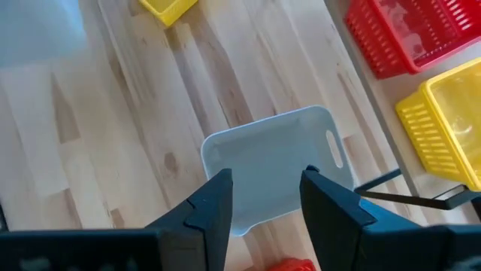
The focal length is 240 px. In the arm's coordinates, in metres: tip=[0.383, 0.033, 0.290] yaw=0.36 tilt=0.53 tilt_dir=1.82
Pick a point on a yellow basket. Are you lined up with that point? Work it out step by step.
Yellow basket: pixel (440, 111)
Spot straight below the gripper: (238, 177)
Error right in the picture ≈ 0.179 m
Error up in the picture ≈ 0.062 m
Picture right, in the arm's axes = (cos(yaw), sin(yaw)) = (cos(0.36), sin(0.36)) = (0.936, 0.352)
Picture up, in the arm's axes = (-sin(yaw), cos(yaw)) = (-0.352, 0.936)
Move = error right × picture right + error up × picture up = 0.179 × (0.936, 0.352) + 0.062 × (-0.352, 0.936) = (0.146, 0.121) m
New position = tip + move = (0.383, 0.033) + (0.146, 0.121) = (0.529, 0.154) m
Length of the move = √(0.146² + 0.121²) = 0.190 m
Lined up (within 0.02 m)? 0.190 ≥ 0.02, so no
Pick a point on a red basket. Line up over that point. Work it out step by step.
Red basket: pixel (409, 32)
Spot straight below the gripper: (238, 177)
Error right in the picture ≈ 0.219 m
Error up in the picture ≈ 0.189 m
Picture right, in the arm's axes = (cos(yaw), sin(yaw)) = (cos(0.36), sin(0.36)) = (0.936, 0.352)
Picture up, in the arm's axes = (-sin(yaw), cos(yaw)) = (-0.352, 0.936)
Move = error right × picture right + error up × picture up = 0.219 × (0.936, 0.352) + 0.189 × (-0.352, 0.936) = (0.138, 0.254) m
New position = tip + move = (0.383, 0.033) + (0.138, 0.254) = (0.521, 0.287) m
Length of the move = √(0.138² + 0.254²) = 0.289 m
Already lined up (within 0.02 m)? 0.289 ≥ 0.02, so no
